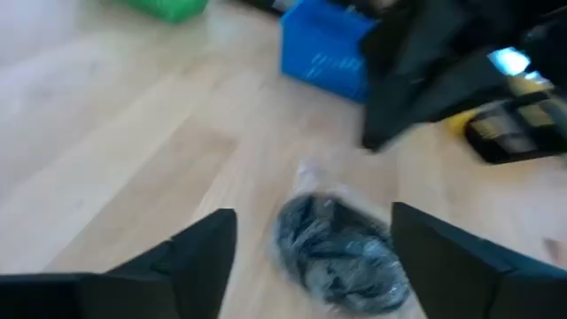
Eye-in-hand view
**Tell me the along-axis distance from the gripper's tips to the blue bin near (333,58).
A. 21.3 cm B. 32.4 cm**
A. 21.3 cm

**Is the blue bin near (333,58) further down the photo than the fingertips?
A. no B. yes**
A. no

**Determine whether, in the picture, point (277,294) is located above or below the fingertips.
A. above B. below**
B. below

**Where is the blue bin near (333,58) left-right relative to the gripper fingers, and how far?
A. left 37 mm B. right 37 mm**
B. right 37 mm

